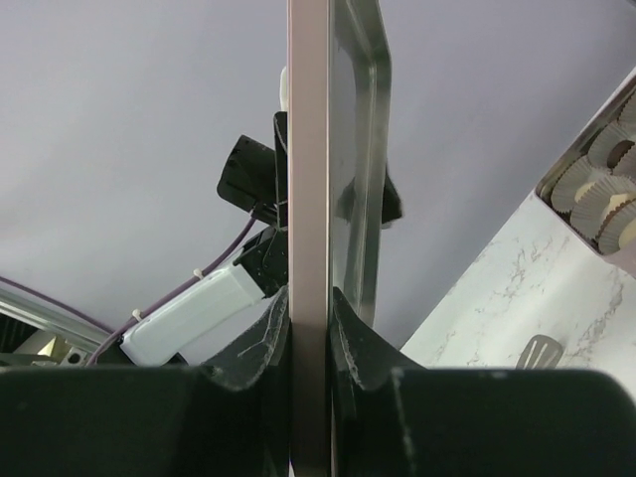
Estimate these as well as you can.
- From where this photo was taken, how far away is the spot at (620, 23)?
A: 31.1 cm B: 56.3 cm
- B: 56.3 cm
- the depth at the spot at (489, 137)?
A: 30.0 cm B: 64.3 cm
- B: 64.3 cm
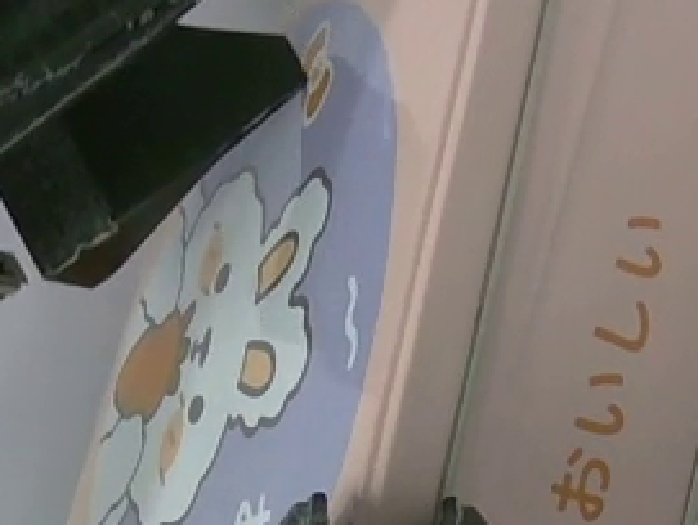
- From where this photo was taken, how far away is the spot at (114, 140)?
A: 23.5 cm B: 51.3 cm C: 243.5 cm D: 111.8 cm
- A: 23.5 cm
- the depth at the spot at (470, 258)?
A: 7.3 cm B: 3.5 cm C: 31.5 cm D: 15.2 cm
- D: 15.2 cm
